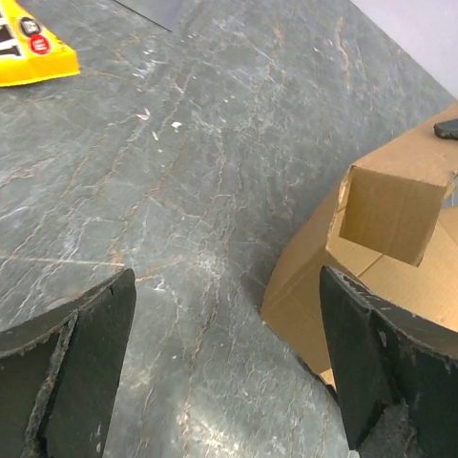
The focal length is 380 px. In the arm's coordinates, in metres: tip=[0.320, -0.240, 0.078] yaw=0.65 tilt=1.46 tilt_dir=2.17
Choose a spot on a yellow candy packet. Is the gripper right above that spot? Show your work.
Yellow candy packet: at (2, 47)
Where the gripper would land: (173, 331)
Offset right in the picture ≈ -0.124 m
Offset up in the picture ≈ 0.141 m
Picture right, in the arm's axes = (cos(yaw), sin(yaw)) = (cos(0.65), sin(0.65)) = (0.796, 0.605)
Picture up, in the arm's axes = (-sin(yaw), cos(yaw)) = (-0.605, 0.796)
Move = offset right × picture right + offset up × picture up = -0.124 × (0.796, 0.605) + 0.141 × (-0.605, 0.796) = (-0.184, 0.037) m
Target = tip + move = (0.320, -0.240) + (-0.184, 0.037) = (0.136, -0.203) m
Distance to move = √((-0.184)² + 0.037²) = 0.188 m
Lined up (within 0.02 m)? 0.188 ≥ 0.02, so no
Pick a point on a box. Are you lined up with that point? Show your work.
Box: at (451, 274)
Where the gripper would land: (173, 331)
Offset right in the picture ≈ 0.246 m
Offset up in the picture ≈ 0.079 m
Picture right, in the arm's axes = (cos(yaw), sin(yaw)) = (cos(0.65), sin(0.65)) = (0.796, 0.605)
Picture up, in the arm's axes = (-sin(yaw), cos(yaw)) = (-0.605, 0.796)
Move = offset right × picture right + offset up × picture up = 0.246 × (0.796, 0.605) + 0.079 × (-0.605, 0.796) = (0.148, 0.212) m
Target = tip + move = (0.320, -0.240) + (0.148, 0.212) = (0.468, -0.028) m
Distance to move = √(0.148² + 0.212²) = 0.259 m
Lined up (within 0.02 m)? 0.259 ≥ 0.02, so no
